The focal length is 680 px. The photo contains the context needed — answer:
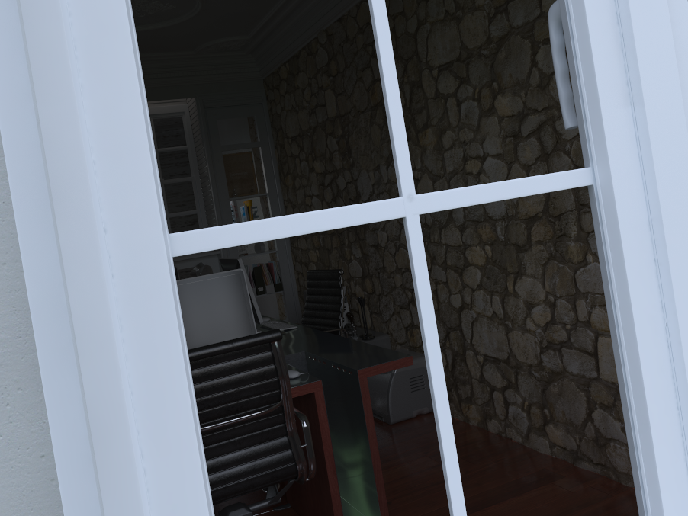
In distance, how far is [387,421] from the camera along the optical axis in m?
4.40

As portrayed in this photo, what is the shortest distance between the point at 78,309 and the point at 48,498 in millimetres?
241

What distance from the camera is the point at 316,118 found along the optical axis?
548 centimetres

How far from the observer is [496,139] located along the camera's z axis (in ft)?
11.3

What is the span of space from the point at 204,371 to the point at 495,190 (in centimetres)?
175

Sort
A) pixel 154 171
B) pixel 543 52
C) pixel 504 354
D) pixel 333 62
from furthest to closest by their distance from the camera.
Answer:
pixel 333 62 → pixel 504 354 → pixel 543 52 → pixel 154 171

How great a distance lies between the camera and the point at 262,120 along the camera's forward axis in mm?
6478

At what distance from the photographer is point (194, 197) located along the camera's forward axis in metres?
6.58

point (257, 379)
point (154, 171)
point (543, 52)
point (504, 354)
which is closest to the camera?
point (154, 171)

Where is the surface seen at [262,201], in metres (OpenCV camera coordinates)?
(-0.87, -0.60, 7.16)

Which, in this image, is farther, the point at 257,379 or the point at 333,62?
the point at 333,62

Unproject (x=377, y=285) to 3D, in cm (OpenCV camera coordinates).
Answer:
(25, 20, 499)

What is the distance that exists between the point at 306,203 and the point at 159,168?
1537mm

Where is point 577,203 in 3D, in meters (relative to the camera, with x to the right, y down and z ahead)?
(1.04, -0.24, 3.03)

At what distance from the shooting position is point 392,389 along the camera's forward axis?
4.37 metres

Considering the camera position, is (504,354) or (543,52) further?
(504,354)

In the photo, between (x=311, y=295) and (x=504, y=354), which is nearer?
(x=504, y=354)

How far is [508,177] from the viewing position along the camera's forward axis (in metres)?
3.42

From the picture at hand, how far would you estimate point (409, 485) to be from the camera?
3.44 metres

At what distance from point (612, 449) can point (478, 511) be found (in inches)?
26.3

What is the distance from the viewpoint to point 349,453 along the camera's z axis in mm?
3114

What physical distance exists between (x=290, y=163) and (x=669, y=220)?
17.9 ft

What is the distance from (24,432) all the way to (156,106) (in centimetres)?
616
